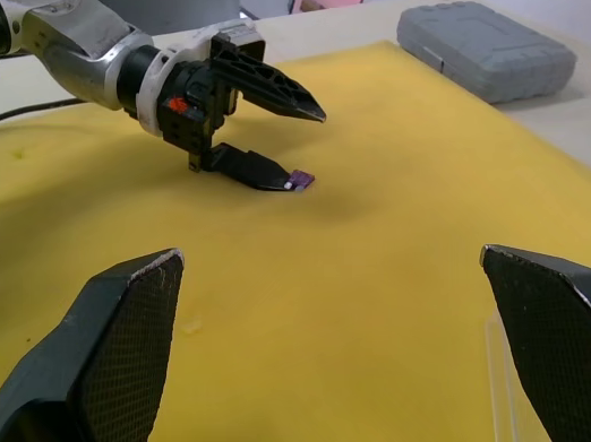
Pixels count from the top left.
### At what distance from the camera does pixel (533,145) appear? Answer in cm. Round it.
40 cm

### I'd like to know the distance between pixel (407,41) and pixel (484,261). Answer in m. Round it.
0.54 m

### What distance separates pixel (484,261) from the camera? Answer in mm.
105 mm

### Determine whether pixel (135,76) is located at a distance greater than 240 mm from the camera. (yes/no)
yes

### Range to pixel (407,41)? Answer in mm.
578 mm

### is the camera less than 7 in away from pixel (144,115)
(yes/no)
no

